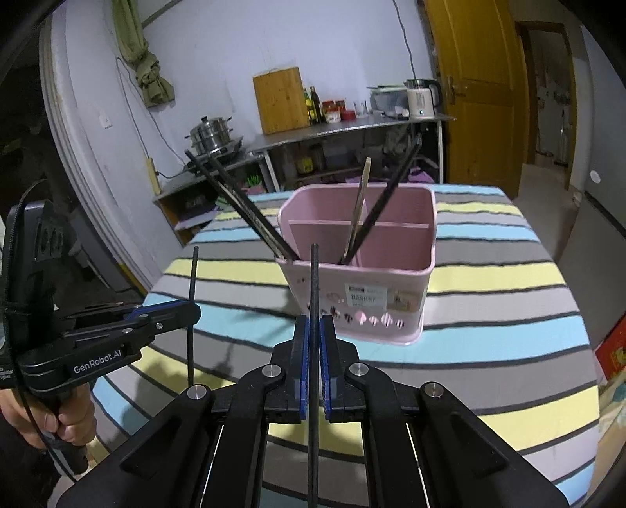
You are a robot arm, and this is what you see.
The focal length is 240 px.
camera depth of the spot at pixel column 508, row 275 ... 252 millimetres.
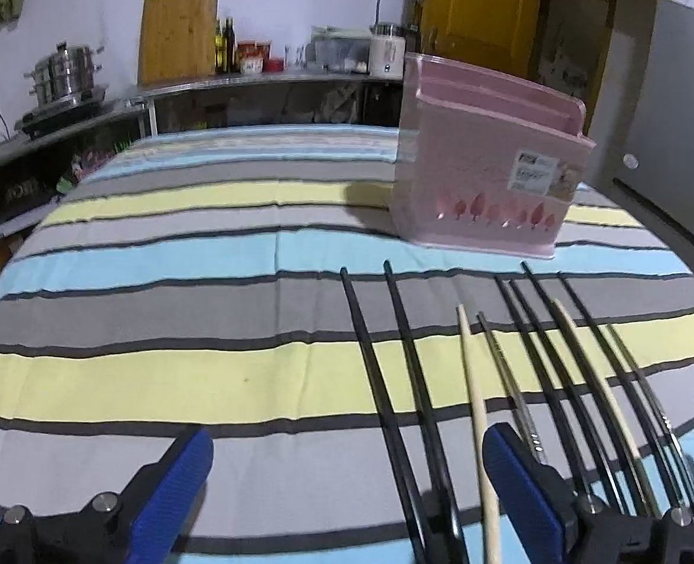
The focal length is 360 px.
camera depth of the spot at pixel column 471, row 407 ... 160 millimetres.
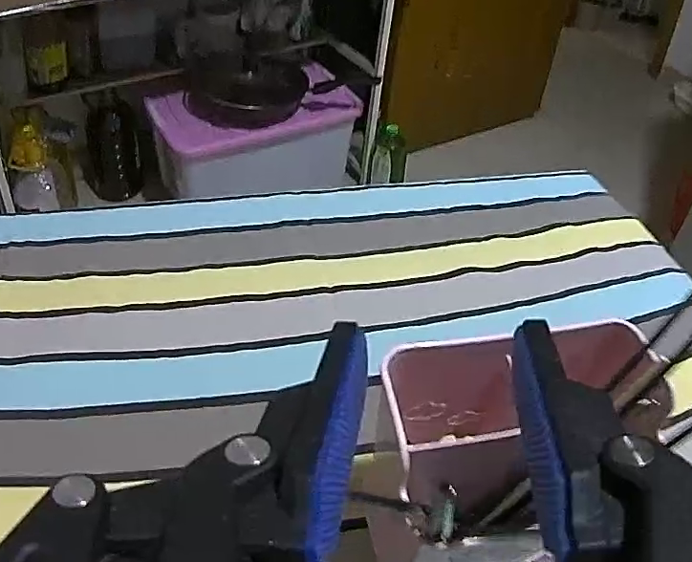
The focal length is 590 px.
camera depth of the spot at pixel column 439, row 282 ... 520 millimetres.
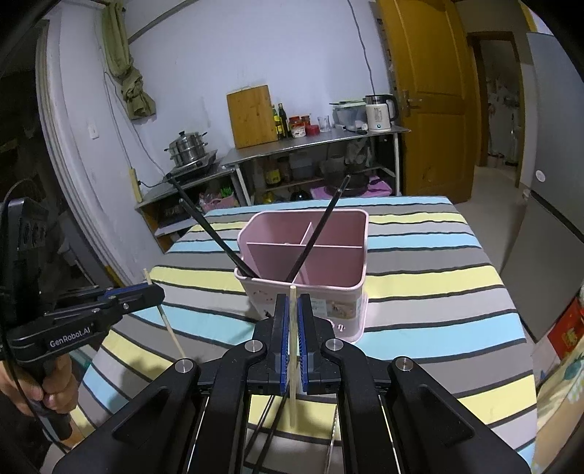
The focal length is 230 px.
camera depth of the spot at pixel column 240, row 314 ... 338 millimetres.
